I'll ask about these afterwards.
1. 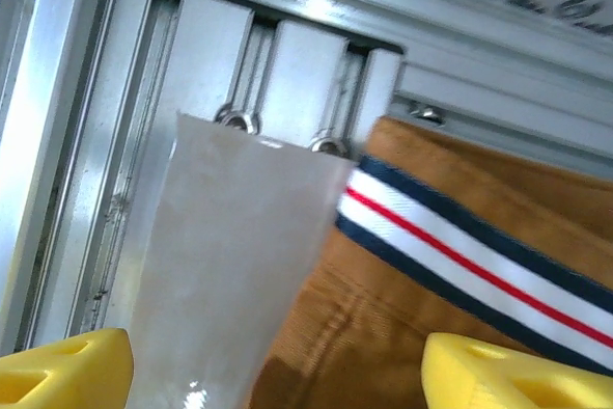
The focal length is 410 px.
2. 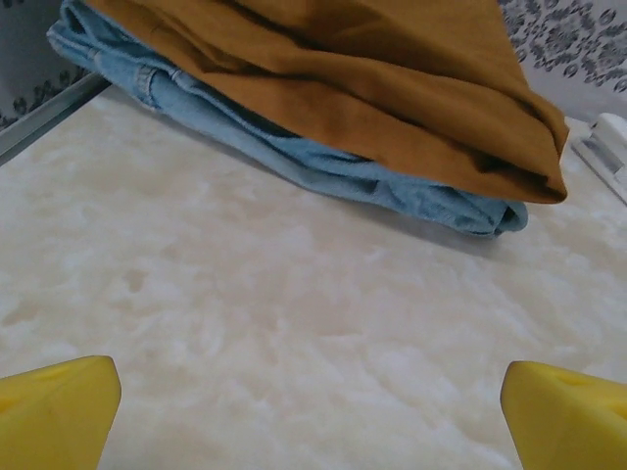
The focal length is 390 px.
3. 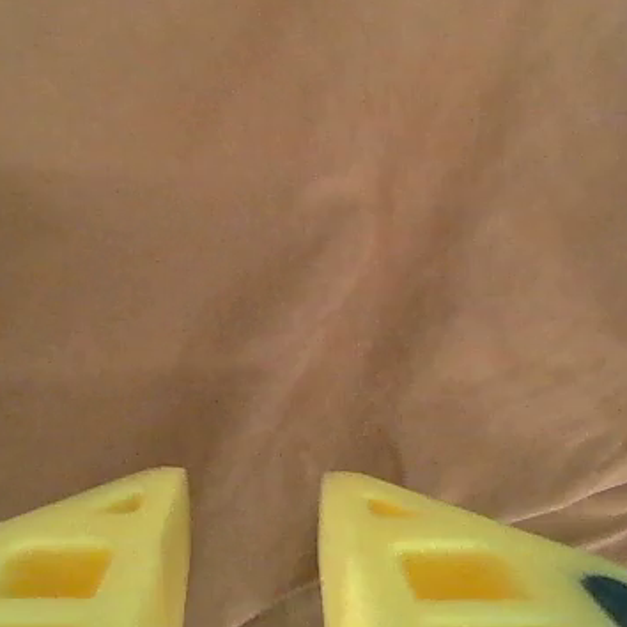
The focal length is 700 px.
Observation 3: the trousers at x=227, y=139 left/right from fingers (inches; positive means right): -0.3
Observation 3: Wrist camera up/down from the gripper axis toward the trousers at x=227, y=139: up
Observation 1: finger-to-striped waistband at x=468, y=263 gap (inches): 1.9
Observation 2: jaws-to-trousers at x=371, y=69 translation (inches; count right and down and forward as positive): (1.3, -2.5, 6.4)
